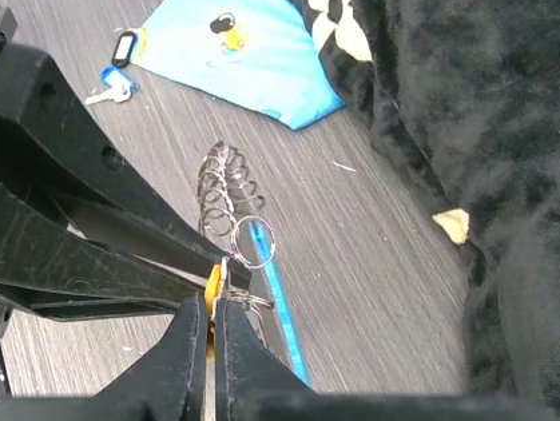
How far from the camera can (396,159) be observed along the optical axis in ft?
1.532

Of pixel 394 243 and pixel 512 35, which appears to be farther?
pixel 394 243

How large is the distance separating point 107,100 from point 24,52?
47.1 centimetres

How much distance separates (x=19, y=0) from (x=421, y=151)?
0.530 metres

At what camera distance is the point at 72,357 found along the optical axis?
1.508 feet

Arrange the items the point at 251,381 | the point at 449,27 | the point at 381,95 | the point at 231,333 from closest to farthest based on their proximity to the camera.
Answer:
the point at 251,381 → the point at 231,333 → the point at 449,27 → the point at 381,95

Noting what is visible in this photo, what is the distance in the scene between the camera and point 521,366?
14.42 inches

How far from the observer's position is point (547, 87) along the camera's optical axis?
1.173 feet

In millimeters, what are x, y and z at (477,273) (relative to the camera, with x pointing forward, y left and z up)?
(435, -157, -51)

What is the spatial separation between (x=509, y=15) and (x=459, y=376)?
27.7cm

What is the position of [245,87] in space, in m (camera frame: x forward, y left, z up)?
(0.562, 0.038, 0.129)

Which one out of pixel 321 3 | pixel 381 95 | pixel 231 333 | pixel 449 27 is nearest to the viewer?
pixel 231 333

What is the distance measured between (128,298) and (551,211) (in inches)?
11.09

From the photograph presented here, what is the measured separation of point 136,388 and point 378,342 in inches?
15.94

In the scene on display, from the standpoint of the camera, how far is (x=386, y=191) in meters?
0.518

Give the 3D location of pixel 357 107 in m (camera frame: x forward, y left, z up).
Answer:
(0.500, -0.069, 0.093)

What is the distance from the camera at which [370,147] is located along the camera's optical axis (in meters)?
0.538

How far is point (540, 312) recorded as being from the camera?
349 millimetres

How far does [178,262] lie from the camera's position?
0.188m

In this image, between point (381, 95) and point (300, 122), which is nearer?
point (381, 95)

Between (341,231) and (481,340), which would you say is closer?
(481,340)

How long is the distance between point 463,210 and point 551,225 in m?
0.088

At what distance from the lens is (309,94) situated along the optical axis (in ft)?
1.793
